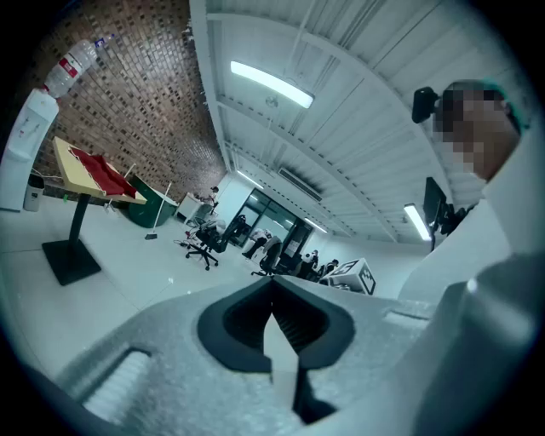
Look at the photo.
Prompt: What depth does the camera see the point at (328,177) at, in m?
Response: About 2.89 metres

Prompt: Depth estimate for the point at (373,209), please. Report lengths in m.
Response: About 2.66 metres

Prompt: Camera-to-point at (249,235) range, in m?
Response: About 4.94 metres

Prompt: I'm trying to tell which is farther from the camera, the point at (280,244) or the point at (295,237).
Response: The point at (295,237)

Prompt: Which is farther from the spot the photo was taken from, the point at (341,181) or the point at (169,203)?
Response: The point at (341,181)

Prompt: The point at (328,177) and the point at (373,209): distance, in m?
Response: About 1.37 metres

